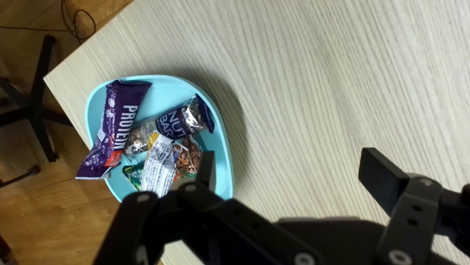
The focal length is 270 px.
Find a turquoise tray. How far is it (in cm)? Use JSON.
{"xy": [221, 147], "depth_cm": 30.4}
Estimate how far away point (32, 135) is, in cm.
163.5
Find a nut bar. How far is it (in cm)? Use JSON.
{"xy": [173, 123], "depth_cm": 29.1}
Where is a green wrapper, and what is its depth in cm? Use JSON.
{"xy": [133, 175], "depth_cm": 35.6}
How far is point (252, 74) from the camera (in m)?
0.267
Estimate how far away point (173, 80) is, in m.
0.282
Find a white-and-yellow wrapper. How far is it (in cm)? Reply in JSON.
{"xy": [161, 169], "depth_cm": 28.2}
